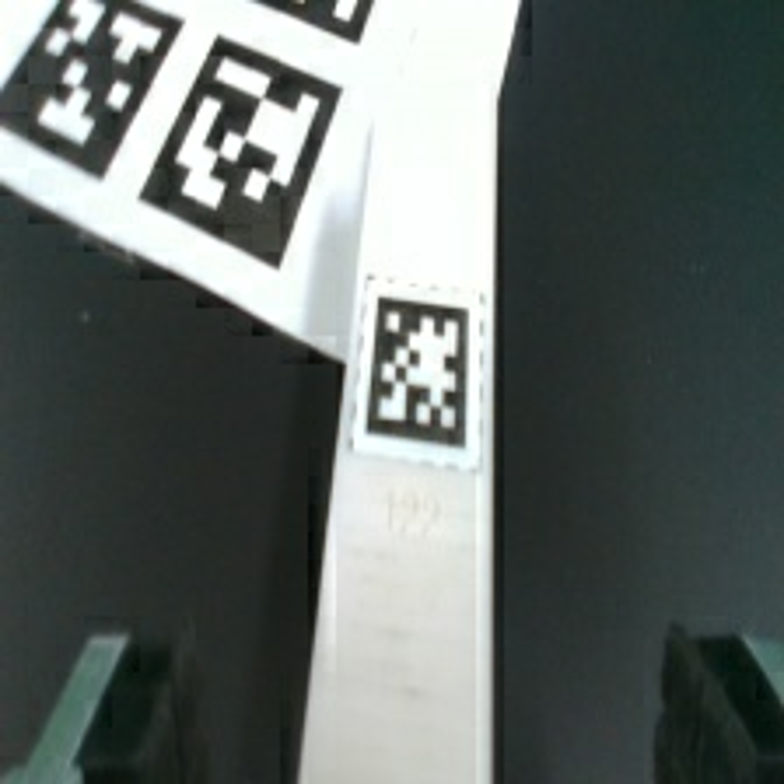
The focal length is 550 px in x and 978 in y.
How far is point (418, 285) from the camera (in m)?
0.121
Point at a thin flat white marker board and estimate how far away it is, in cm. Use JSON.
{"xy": [176, 106], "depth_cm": 18.4}
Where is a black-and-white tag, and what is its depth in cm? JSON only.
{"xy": [414, 439], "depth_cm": 10.8}
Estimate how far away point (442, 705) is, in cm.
9.1
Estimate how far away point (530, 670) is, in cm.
12.3
